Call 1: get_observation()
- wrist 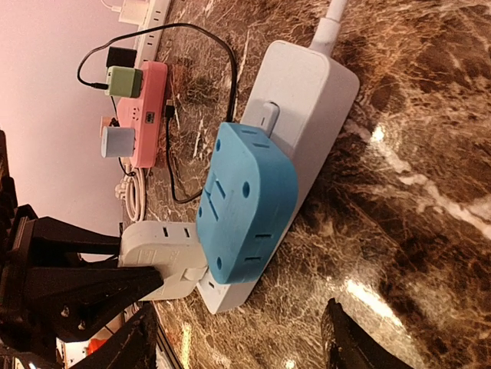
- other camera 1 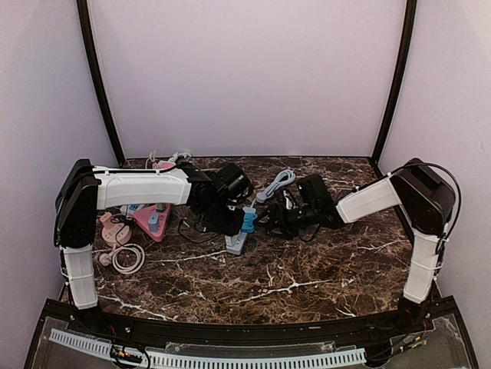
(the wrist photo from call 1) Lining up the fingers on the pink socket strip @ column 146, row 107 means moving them 125 mm left and 39 mm up.
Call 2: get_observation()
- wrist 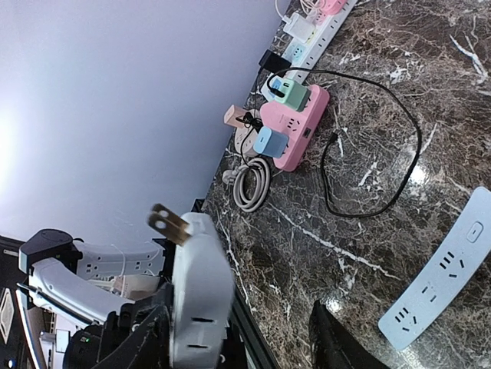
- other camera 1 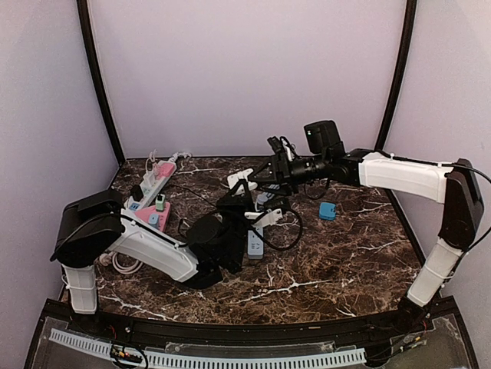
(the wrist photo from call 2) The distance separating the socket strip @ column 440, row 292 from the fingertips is 206 mm.
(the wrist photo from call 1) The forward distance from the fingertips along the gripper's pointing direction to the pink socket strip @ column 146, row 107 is 277 mm.
